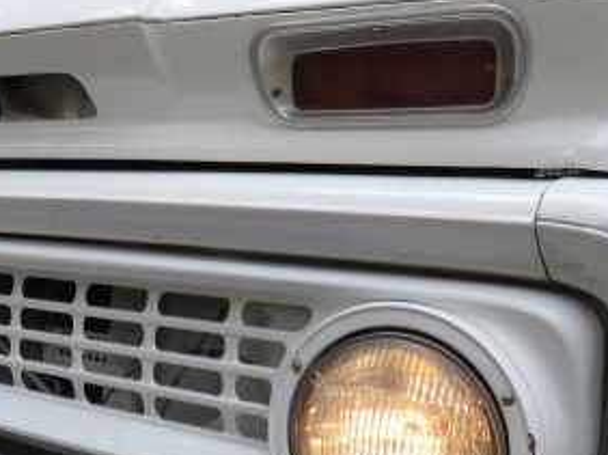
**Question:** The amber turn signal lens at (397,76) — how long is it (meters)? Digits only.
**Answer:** 0.188

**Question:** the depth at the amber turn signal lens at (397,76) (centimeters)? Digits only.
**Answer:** 117.2

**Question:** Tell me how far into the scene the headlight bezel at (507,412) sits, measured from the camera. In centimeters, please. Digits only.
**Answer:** 107.6

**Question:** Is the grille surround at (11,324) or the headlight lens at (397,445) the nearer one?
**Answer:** headlight lens

